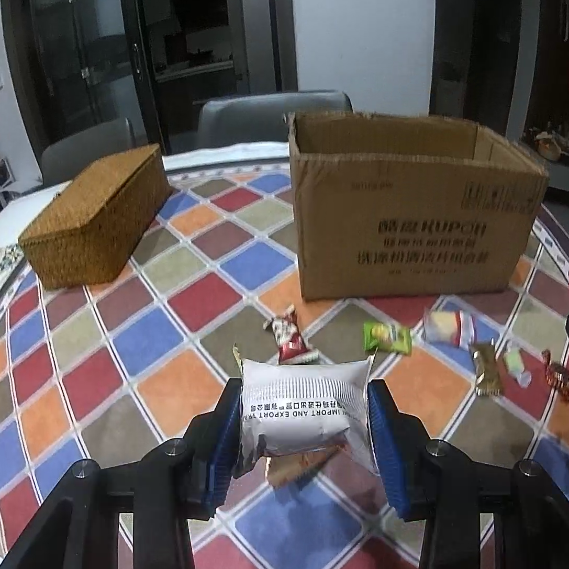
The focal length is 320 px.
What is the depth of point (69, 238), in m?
0.307
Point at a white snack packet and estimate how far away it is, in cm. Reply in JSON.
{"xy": [304, 405], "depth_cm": 9.7}
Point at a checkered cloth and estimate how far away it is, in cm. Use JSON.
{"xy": [184, 327], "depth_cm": 30.9}
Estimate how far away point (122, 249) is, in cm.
37.7
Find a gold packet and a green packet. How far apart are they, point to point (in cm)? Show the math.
Gold packet: at (488, 369), depth ≈ 24.8 cm
Green packet: at (387, 338), depth ≈ 27.2 cm
Difference across the image ≈ 9.4 cm
Depth difference = 27.2 - 24.8 = 2.4 cm
Straight-line distance = √(difference across the image² + depth difference²) = √(9.4² + 2.4²) = 9.7 cm
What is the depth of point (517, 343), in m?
0.273
